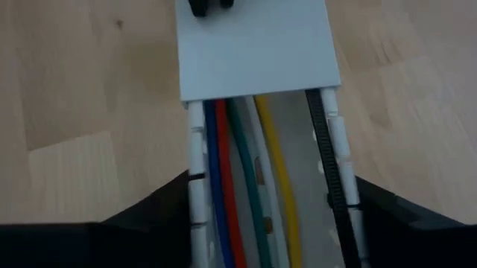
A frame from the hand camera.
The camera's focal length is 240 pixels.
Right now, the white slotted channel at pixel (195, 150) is 42 millimetres from the gripper tips.
